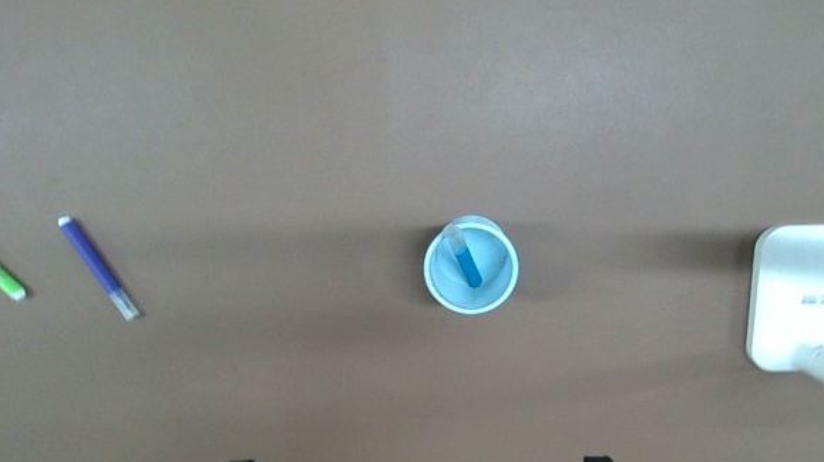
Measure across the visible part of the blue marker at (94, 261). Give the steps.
Real size ≈ 13.5 cm
Edge pixels: (63, 217), (134, 317)
Size in the image = sqrt((134 - 63)^2 + (317 - 217)^2) = 123 px
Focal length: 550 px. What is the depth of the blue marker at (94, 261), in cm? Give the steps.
Depth = focal length * real size / size in the image = 550 * 13.5 / 123 = 60.4 cm
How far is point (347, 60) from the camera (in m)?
0.58
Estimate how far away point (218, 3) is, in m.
0.57
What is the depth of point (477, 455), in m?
0.68
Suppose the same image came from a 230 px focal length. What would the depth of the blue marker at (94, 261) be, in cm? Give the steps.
Depth = focal length * real size / size in the image = 230 * 13.5 / 123 = 25.2 cm
